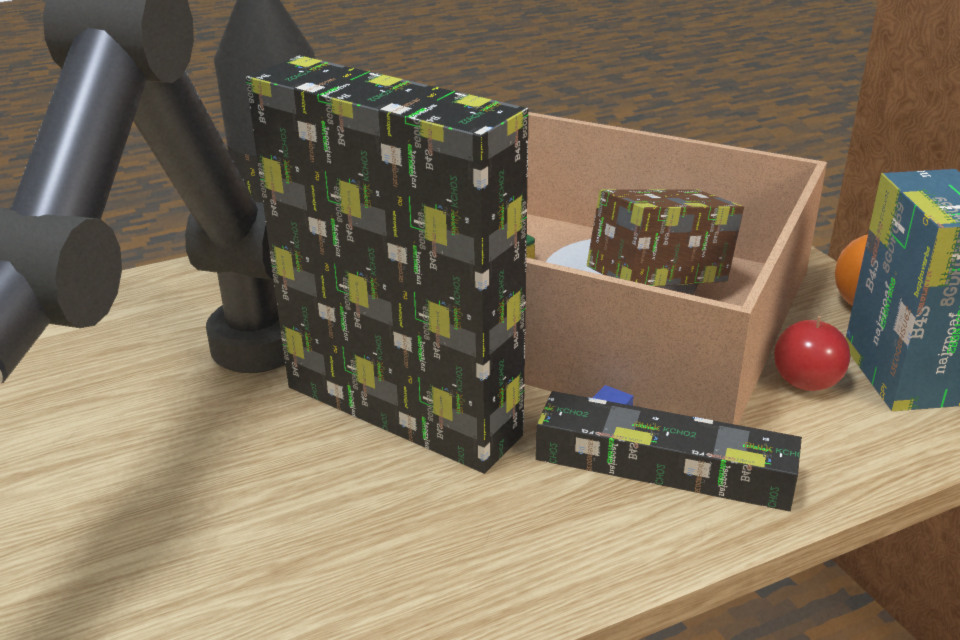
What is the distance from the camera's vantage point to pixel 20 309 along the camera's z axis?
55.9 cm

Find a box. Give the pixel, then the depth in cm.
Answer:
[398,251], 72.7 cm

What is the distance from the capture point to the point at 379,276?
0.751 metres

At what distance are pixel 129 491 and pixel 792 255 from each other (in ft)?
1.918

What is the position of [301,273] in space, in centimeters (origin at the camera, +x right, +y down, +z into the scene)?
(-13.9, -3.6, 80.1)

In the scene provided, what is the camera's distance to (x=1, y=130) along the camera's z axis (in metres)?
3.386

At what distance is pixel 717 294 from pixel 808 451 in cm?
23.5

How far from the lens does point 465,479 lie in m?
0.782

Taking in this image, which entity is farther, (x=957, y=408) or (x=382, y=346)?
(x=957, y=408)

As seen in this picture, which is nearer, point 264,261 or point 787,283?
point 264,261

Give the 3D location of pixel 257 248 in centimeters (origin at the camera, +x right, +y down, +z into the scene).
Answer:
(-18.1, -5.8, 83.7)

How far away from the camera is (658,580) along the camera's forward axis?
0.693 metres

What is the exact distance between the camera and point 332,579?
27.46 inches

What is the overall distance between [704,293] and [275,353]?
1.363 feet

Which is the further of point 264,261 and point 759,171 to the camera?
point 759,171

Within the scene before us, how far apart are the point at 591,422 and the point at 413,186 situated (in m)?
0.230

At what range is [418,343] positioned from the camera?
0.760m

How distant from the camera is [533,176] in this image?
44.25 inches
